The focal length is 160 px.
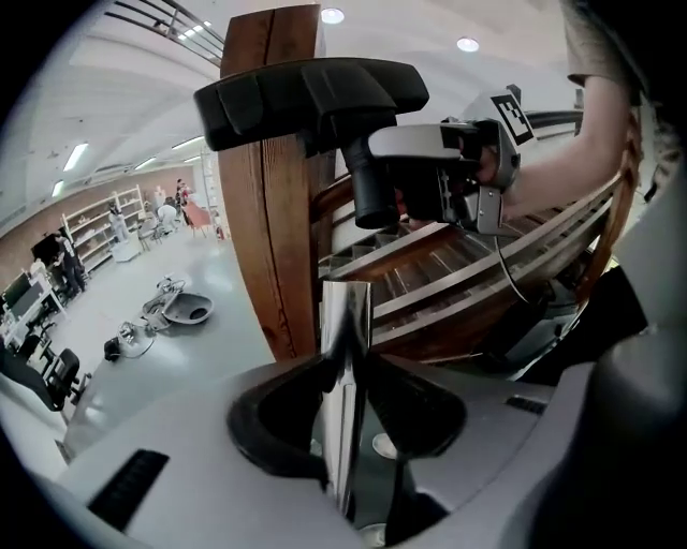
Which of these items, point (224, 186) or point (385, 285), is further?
point (385, 285)

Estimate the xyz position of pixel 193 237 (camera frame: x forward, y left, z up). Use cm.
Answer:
(313.2, 369.7, 99.7)

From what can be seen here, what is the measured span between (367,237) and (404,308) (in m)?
1.384

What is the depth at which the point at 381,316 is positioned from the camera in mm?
490

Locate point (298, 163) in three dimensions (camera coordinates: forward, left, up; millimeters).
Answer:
(209, 65, 171)

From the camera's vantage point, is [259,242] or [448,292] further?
[448,292]

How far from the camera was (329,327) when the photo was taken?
0.085 m

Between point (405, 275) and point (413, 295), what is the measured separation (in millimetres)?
569

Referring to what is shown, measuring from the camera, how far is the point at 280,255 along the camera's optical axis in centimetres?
29.7

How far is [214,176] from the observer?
2072 millimetres

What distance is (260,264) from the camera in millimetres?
302

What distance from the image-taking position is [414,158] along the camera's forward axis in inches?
4.12

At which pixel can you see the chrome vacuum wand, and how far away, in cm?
(347, 354), 8.4 cm

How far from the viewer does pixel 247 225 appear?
255mm

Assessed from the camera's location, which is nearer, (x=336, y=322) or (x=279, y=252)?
(x=336, y=322)

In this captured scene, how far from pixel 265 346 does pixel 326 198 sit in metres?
1.094

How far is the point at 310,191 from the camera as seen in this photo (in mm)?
249

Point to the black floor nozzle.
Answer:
(311,95)

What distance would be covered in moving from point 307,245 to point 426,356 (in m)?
0.935
